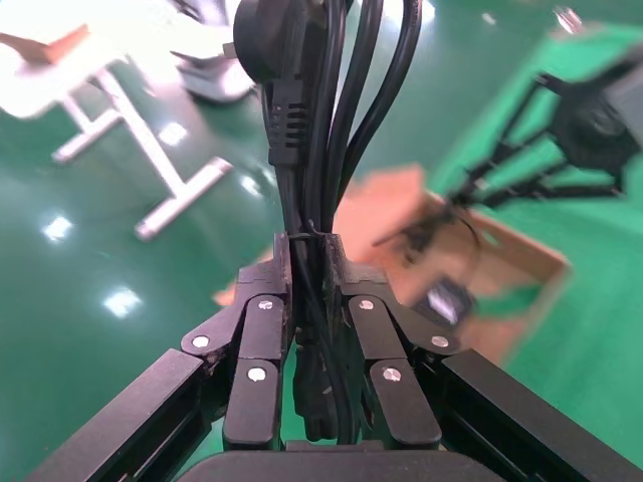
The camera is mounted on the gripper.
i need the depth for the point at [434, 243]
0.583 meters.
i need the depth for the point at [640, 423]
0.425 meters.
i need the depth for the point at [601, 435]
0.424 meters.
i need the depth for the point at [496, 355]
0.476 meters.
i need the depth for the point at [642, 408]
0.432 meters.
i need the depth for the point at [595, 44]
0.740 meters.
